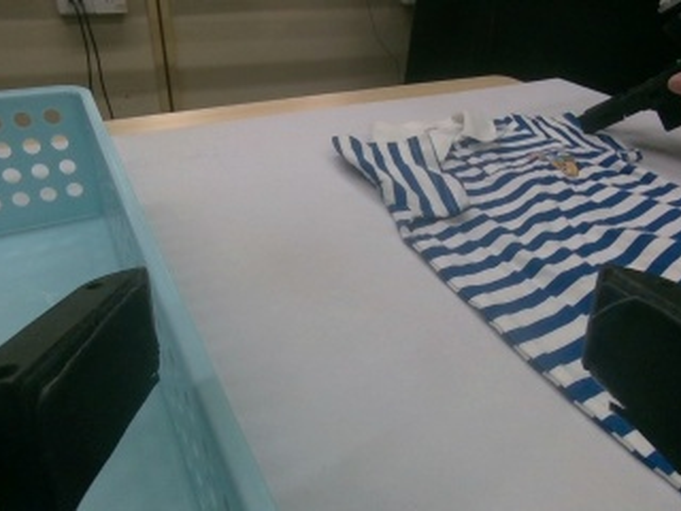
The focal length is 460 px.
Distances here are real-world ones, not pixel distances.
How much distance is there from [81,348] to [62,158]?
0.254 m

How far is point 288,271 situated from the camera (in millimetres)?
277

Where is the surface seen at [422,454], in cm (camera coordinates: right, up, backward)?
(3.3, -8.1, -18.8)

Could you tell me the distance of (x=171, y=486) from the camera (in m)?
0.166

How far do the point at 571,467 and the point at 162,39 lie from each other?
4.936ft

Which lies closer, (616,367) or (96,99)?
(616,367)

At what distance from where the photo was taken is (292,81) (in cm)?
166.7

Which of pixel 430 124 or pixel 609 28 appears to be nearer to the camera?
pixel 430 124

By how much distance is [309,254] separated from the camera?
0.291 m

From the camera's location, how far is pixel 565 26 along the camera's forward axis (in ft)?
4.034

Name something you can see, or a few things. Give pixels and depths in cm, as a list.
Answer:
- basket [3, 213]: 27.0 cm

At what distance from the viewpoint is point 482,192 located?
372 mm

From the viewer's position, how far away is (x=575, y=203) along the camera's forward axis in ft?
1.195

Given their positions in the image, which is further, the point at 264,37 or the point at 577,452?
the point at 264,37

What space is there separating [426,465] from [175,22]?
4.904 feet

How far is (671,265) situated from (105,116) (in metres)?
1.469

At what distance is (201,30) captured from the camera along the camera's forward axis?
1401 mm

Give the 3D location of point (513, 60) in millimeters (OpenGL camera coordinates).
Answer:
(523, 589, -1408)
